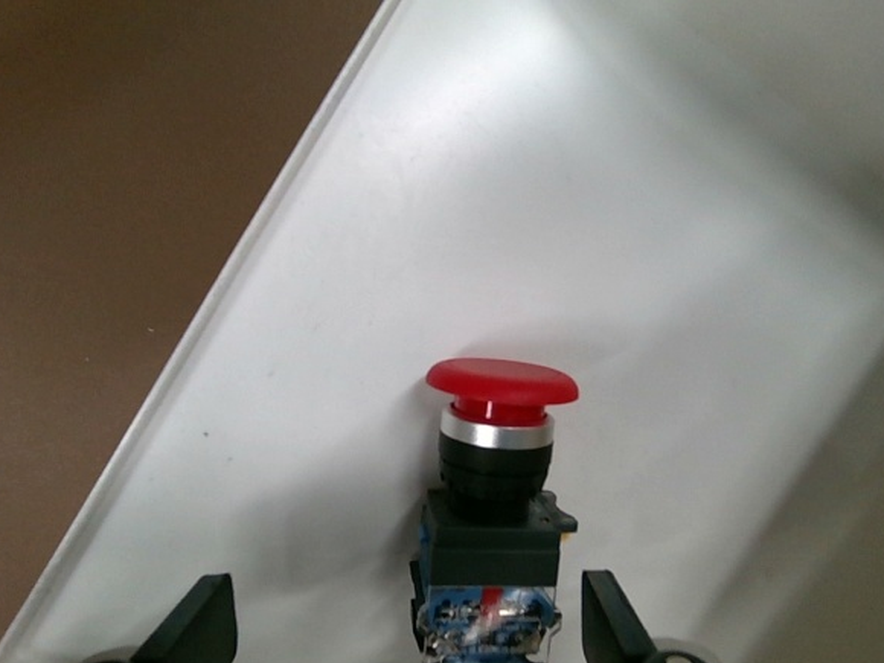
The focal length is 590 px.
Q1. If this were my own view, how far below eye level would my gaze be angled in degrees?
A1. 83

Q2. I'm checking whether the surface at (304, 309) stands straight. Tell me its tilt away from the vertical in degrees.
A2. 88

